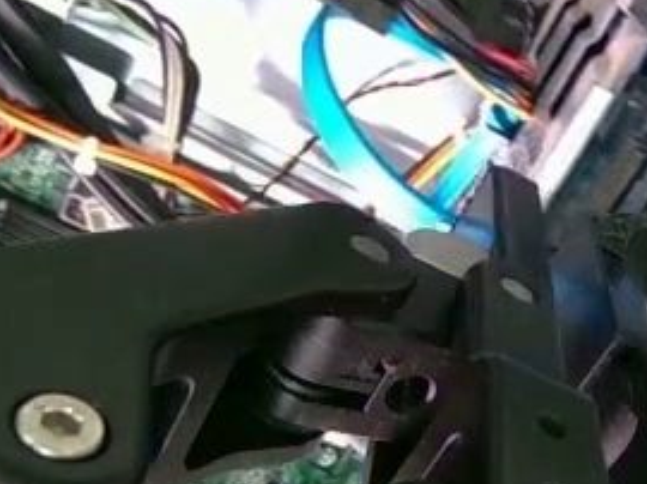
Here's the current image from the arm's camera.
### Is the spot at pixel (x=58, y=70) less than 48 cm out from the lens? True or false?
True

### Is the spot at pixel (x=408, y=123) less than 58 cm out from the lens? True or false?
True

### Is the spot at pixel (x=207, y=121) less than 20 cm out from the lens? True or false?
False

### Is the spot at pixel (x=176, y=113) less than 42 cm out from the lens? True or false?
True

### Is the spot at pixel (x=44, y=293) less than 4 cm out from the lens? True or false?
False

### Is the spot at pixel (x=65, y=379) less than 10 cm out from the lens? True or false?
True

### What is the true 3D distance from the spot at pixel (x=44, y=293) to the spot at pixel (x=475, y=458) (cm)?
Approximately 4.0 cm

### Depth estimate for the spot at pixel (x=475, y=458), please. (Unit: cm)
Approximately 8.4 cm

